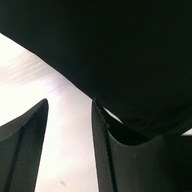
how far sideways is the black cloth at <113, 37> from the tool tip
Right by 4.0 cm.
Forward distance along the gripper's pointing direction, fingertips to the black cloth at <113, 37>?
5.6 cm.
